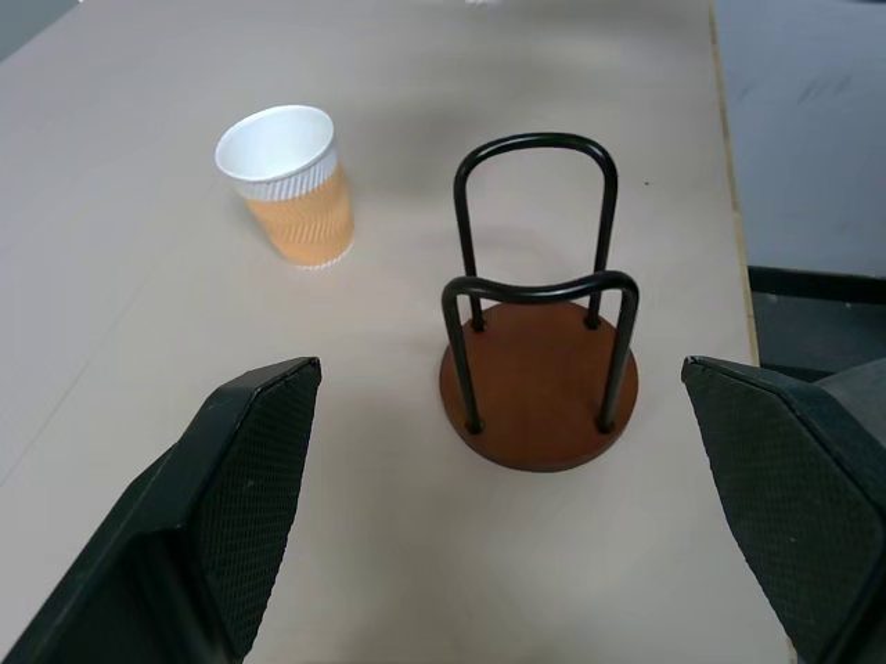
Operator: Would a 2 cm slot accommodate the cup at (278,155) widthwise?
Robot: No.
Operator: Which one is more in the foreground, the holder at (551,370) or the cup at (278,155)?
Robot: The holder.
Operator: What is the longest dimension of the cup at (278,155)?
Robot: About 9.8 cm.
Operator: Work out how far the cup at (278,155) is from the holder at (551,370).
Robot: About 21.5 cm.
